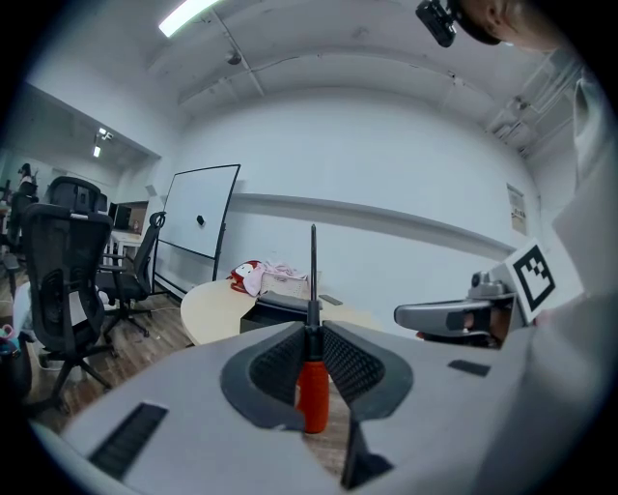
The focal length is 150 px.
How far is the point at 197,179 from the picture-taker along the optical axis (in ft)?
4.135

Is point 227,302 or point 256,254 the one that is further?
point 256,254

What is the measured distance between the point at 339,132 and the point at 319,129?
0.686 feet

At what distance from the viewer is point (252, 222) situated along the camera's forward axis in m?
1.371

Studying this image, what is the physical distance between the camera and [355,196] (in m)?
1.068

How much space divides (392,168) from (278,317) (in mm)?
1312

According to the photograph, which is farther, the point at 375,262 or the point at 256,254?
the point at 256,254

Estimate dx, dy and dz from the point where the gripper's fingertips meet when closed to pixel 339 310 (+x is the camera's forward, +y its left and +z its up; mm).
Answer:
(643, -150, -294)

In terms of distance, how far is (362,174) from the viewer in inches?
42.13

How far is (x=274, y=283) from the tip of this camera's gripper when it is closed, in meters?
0.672

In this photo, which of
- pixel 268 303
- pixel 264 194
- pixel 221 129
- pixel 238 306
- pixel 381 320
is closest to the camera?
pixel 268 303

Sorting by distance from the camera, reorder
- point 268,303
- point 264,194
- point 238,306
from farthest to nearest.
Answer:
point 264,194
point 238,306
point 268,303

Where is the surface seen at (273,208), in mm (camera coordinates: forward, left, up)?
(1329, 348, 370)

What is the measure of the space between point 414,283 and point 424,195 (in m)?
0.709

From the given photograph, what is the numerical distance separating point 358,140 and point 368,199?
0.588 m

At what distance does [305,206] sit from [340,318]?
950mm

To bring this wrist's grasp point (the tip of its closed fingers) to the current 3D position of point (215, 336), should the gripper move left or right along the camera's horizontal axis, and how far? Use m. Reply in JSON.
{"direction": "left", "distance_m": 0.274}

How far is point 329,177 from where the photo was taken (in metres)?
1.125

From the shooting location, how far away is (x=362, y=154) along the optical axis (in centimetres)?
108.1

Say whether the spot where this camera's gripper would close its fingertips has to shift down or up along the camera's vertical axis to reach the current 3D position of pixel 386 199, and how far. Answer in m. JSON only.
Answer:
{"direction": "up", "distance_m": 0.421}

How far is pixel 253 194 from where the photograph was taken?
1276 mm

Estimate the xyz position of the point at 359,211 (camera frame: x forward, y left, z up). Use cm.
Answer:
(113.6, -40.1, 29.6)

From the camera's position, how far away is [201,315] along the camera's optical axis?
0.406m

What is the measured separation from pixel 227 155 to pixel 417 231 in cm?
210.8

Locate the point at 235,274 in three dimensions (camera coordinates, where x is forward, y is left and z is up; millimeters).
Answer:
(805, 449, -159)

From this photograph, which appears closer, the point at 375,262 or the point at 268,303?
the point at 268,303

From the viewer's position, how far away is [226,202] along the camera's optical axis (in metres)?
1.134
